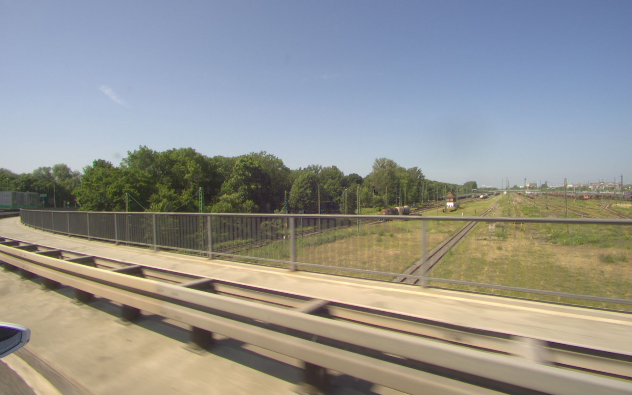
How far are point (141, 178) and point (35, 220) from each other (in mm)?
62375

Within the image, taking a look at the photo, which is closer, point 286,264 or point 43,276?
point 43,276

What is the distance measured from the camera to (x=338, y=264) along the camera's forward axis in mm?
45796

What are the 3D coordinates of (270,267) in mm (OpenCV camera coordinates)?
(-6358, 8504, 44774)

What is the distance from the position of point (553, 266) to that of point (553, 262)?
8.94ft

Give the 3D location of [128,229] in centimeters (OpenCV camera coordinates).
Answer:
(-555, 73, 952)

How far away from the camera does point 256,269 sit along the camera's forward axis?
142ft

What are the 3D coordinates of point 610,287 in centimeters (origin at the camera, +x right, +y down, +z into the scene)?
(2950, 813, 3244)

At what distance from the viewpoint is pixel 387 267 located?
142ft

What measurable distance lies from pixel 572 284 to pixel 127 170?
82.0 meters

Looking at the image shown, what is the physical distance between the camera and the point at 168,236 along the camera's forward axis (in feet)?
27.0

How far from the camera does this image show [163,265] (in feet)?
22.0

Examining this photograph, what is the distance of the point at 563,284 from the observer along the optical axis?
33632 millimetres

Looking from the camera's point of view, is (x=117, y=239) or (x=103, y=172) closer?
(x=117, y=239)

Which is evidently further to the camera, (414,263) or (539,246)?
(539,246)

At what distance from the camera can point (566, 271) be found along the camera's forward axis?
39373 mm

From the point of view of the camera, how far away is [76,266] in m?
3.80

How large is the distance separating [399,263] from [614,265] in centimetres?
2675

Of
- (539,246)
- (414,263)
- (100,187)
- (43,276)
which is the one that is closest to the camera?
(43,276)

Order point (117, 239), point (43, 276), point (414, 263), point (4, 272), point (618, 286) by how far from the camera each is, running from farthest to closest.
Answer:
point (414, 263)
point (618, 286)
point (117, 239)
point (4, 272)
point (43, 276)

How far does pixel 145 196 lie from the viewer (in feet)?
248

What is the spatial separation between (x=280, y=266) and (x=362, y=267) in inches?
452

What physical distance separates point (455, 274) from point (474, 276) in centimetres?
206
